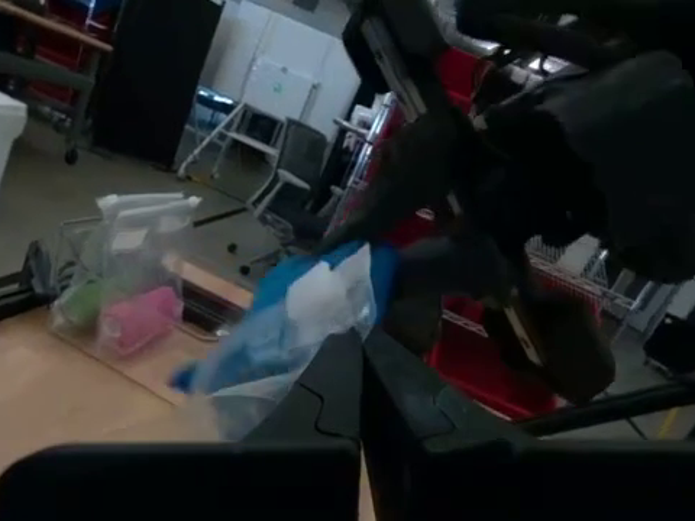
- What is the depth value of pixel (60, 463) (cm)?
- Looking through the camera, pixel (60, 463) is about 3 cm away.
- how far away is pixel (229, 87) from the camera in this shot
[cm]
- Pixel (229, 87) sits 475 cm from the camera.
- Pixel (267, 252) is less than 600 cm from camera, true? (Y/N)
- Y.
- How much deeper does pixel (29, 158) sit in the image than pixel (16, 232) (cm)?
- Behind pixel (16, 232), at a greater camera distance, sits pixel (29, 158), by 104 cm.
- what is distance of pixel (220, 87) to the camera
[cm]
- Looking through the camera, pixel (220, 87) is about 477 cm away.
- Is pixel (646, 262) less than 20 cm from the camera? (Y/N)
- Y.
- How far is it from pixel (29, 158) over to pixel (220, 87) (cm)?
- A string stretched from pixel (29, 158) to pixel (220, 87) would measure 209 cm.
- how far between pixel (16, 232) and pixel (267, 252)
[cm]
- Straight-line distance, pixel (16, 232) to pixel (267, 252): 173 cm.
